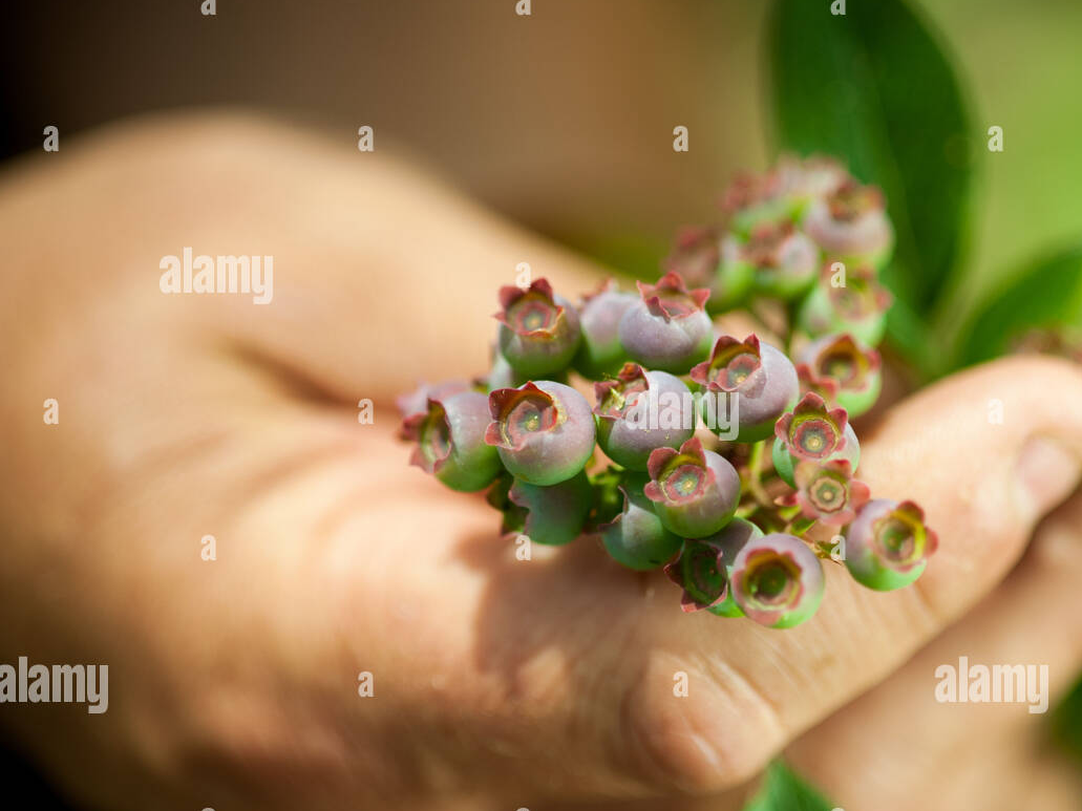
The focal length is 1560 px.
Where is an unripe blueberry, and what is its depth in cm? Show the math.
Position in the image: (541, 431)
Opposite edges: (487, 403), (591, 456)
Span in the image = √((591 − 487)² + (456 − 403)²) = 117 px
Physical span ≈ 1.1 cm
Depth = focal length × physical span ÷ span in the image = 1560 × 1.1 ÷ 117 = 14.7 cm
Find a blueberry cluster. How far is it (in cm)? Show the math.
Position in the image: (697, 407)
Opposite edges: (448, 485), (873, 349)
Span in the image = √((873 − 448)² + (485 − 349)²) = 446 px
Physical span ≈ 4.3 cm
Depth = focal length × physical span ÷ span in the image = 1560 × 4.3 ÷ 446 = 15.0 cm
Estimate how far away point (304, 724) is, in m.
0.195
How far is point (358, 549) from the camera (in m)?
0.189
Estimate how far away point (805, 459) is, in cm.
14.4
